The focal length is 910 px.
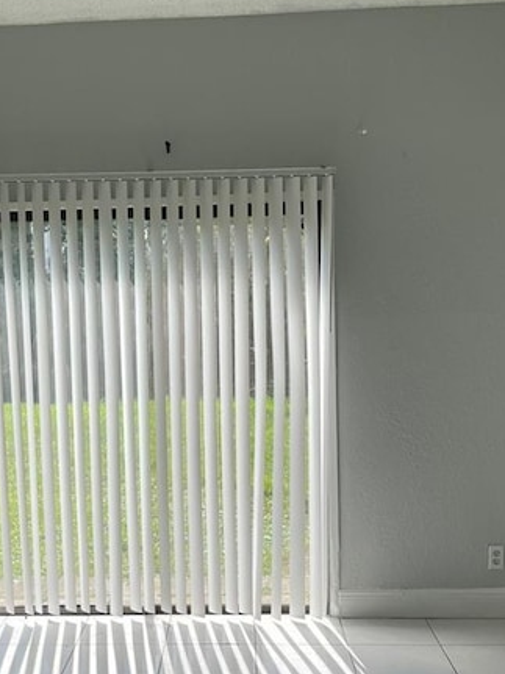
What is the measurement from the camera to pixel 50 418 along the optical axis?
4012 millimetres

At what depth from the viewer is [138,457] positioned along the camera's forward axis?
13.2ft

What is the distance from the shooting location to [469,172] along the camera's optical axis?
162 inches

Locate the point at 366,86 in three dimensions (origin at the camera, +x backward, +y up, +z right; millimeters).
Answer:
(-4118, 1105, 498)

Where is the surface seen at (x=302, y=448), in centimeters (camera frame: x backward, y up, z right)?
(-402, -49, 22)

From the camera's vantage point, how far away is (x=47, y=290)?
4004 millimetres

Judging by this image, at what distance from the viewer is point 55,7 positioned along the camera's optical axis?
3.98 metres

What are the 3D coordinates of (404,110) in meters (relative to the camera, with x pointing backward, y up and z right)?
(-4.12, 1.00, 0.66)

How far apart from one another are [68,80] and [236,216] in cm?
99

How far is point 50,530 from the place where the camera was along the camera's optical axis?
4.00m

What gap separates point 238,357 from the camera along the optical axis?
4.02 meters

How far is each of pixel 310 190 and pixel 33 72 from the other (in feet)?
4.46

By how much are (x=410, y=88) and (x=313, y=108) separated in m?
0.43

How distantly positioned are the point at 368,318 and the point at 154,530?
1355 mm

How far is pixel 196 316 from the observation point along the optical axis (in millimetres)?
4010

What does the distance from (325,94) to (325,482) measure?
5.65 ft

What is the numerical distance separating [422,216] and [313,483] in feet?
4.20

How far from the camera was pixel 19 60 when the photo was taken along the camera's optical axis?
4084mm
